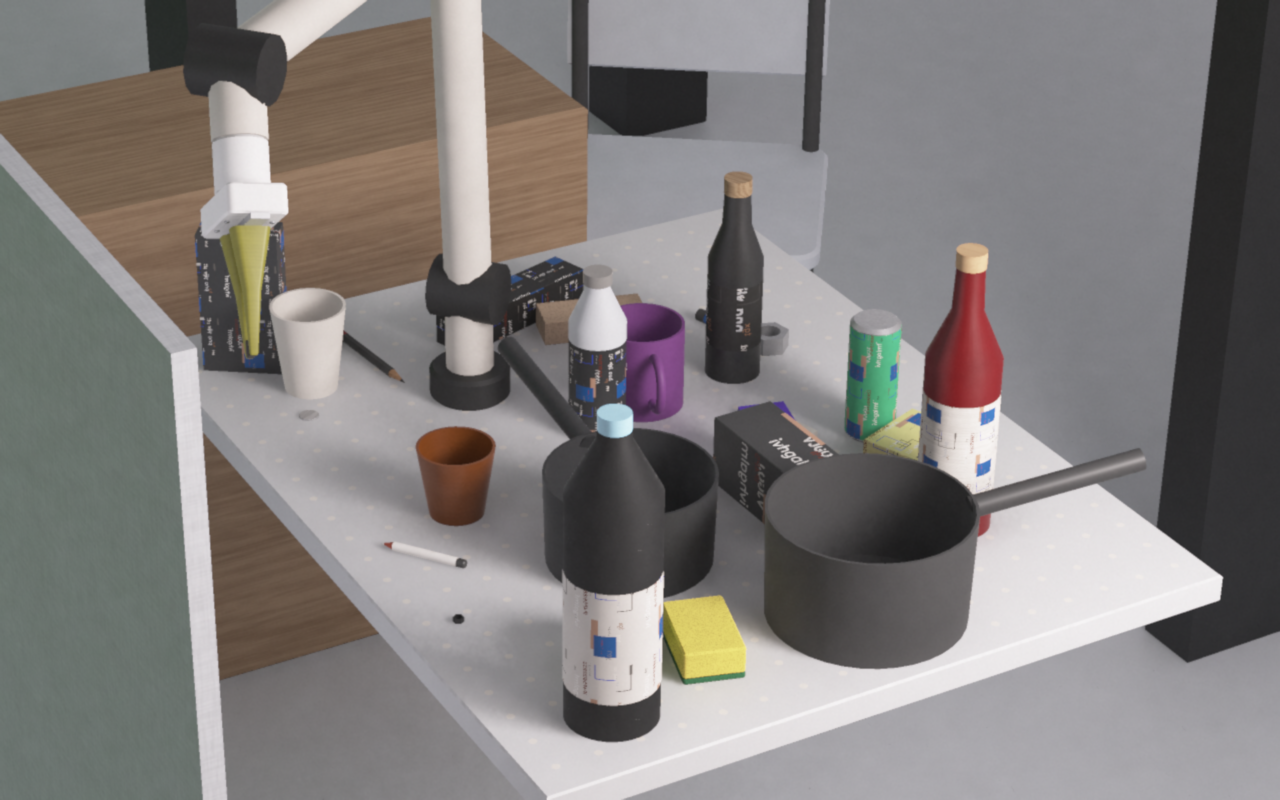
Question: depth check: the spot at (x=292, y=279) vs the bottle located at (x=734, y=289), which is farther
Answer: the spot at (x=292, y=279)

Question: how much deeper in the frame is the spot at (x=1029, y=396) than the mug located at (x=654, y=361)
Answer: 2.0 m

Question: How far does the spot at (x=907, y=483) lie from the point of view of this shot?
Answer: 2.9 m

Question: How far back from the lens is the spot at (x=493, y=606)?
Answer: 2.8 m

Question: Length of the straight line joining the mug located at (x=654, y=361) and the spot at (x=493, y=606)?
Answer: 0.4 m

